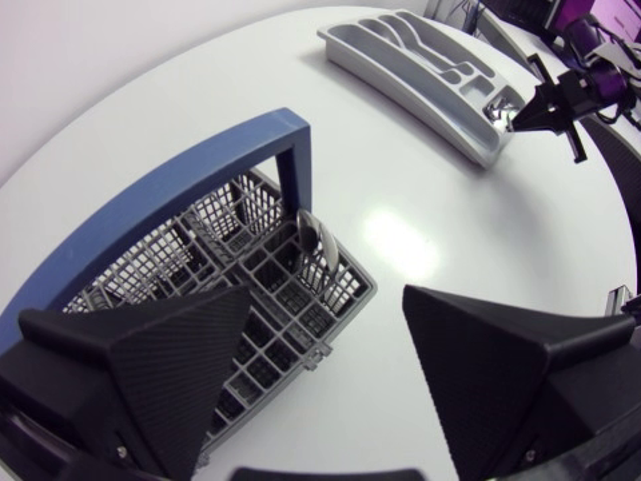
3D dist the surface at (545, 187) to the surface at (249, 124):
20.3 inches
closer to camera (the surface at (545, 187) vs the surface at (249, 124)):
the surface at (249, 124)
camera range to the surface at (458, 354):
2.7 inches
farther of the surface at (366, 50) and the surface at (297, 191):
the surface at (366, 50)
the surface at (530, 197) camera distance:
15.6 inches
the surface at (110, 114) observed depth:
14.6 inches
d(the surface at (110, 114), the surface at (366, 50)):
18.3 inches
